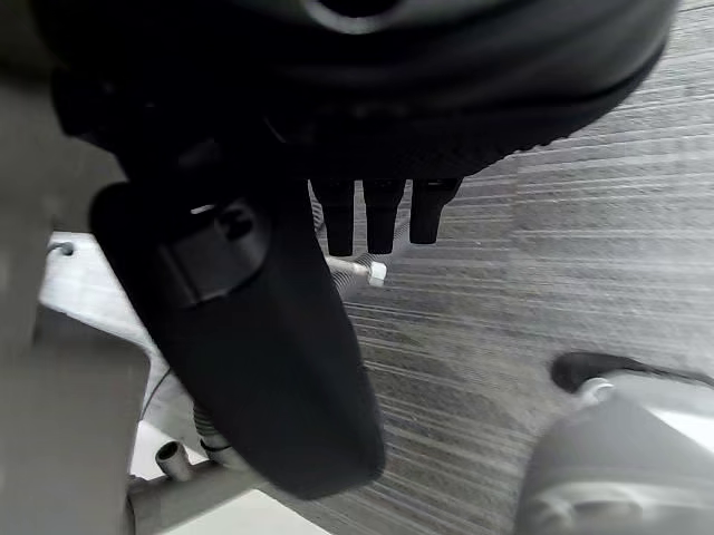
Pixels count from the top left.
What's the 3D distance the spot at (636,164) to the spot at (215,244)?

About 64.3cm

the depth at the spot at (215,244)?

About 5.2cm

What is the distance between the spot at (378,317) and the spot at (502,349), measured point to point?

About 24.3cm

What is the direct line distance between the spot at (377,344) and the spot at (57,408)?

About 59.8cm

